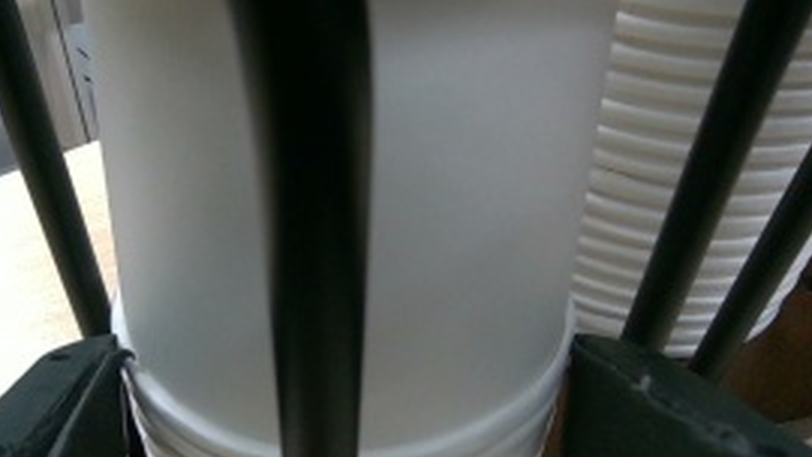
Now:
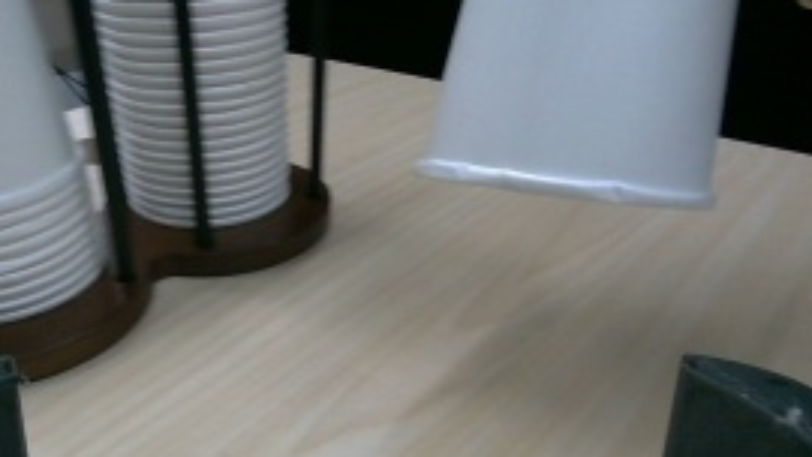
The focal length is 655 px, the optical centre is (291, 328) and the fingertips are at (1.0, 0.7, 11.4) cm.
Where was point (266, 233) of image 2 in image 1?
[792, 380]
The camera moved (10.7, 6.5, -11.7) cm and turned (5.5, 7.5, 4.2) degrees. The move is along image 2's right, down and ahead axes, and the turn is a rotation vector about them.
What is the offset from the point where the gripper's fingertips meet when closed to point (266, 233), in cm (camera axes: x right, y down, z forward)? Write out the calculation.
Same point in image 1: (792, 380)
Lens distortion: small
With the camera's turn undone = (792, 380) rotated by (-5.5, -7.5, -4.2) degrees = (676, 406)
Parallax in x = 676 − 266 = 410 px
Pixels from centre = 676 − 291 = 385 px
Depth = (focal length × move right − pixels from centre × move ahead) / parallax = (655 × 10.7 − 385 × (-11.7)) / 410 = (7008.5 − (-4504.5)) / 410 = 11513 / 410 = 28.1 cm
Right of the camera = (x − centre x) × depth / focal length = (266 − 291) × 28.1 / 655 = -1.1 cm
Down from the camera = (y − centre y) × depth / focal length = (233 − 328) × 28.1 / 655 = -4.1 cm
Offset = (right, down, depth) − fingertips = (-1.1, -4.1, 28.1) − (1.0, 0.7, 11.4) = (-2.1, -4.8, 16.7) cm
If I closed now, would that point be between the fingertips? no
